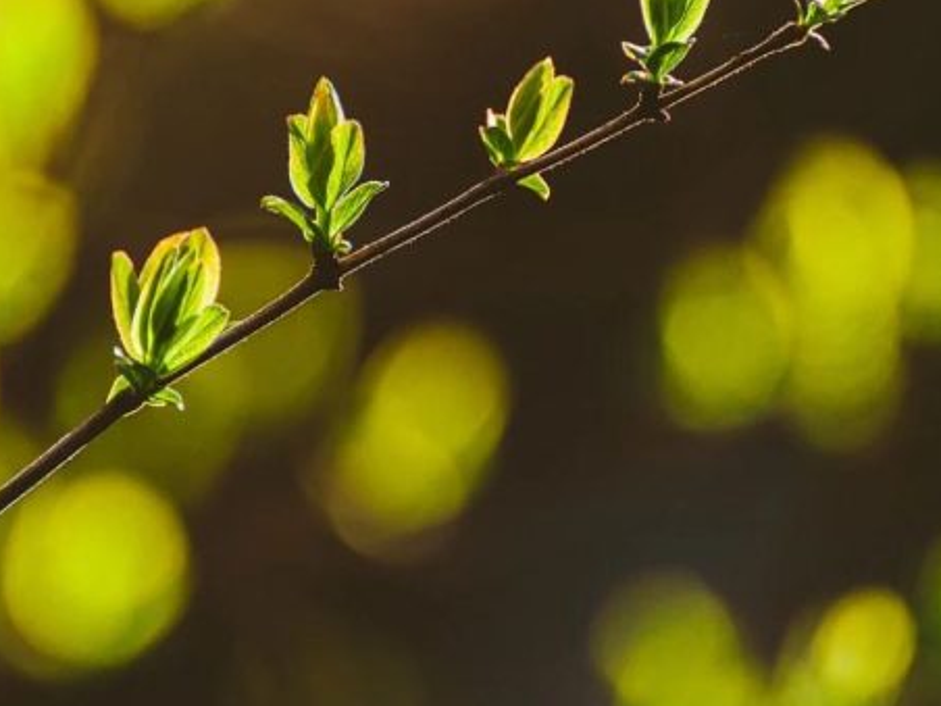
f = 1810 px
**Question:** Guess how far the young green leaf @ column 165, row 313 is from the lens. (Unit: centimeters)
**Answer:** 14.3 cm

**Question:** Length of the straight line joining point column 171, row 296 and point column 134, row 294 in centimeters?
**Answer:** 0.4 cm

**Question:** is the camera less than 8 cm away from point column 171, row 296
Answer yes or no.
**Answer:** no

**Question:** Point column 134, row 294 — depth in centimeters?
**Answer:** 14.6 cm

